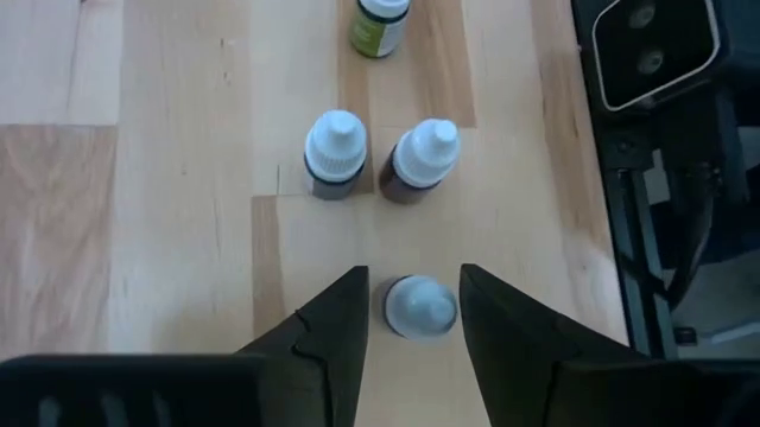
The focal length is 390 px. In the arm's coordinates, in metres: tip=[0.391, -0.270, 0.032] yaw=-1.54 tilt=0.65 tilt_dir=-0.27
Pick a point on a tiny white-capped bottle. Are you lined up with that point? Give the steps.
Tiny white-capped bottle: pixel (336, 138)
Spot straight below the gripper: (418, 283)
Error right in the picture ≈ -0.026 m
Error up in the picture ≈ 0.035 m
Picture right, in the arm's axes = (cos(yaw), sin(yaw)) = (cos(-1.54), sin(-1.54)) = (0.031, -1.000)
Picture up, in the arm's axes = (-sin(yaw), cos(yaw)) = (1.000, 0.031)
Move = error right × picture right + error up × picture up = -0.026 × (0.031, -1.000) + 0.035 × (1.000, 0.031) = (0.034, 0.027) m
Target = tip + move = (0.391, -0.270) + (0.034, 0.027) = (0.425, -0.243) m
Distance to move = √(0.034² + 0.027²) = 0.043 m
Lined up (within 0.02 m)? 0.043 ≥ 0.02, so no
